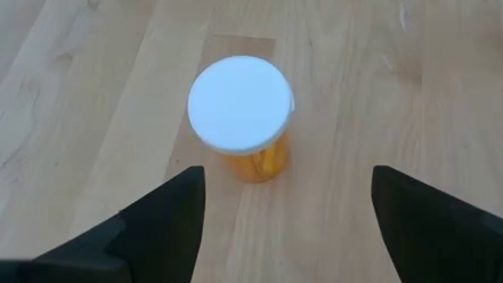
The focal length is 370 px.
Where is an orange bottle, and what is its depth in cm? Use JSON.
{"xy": [242, 119], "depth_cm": 15.3}
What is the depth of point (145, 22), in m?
0.266
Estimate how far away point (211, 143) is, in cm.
15.1
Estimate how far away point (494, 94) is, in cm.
21.1
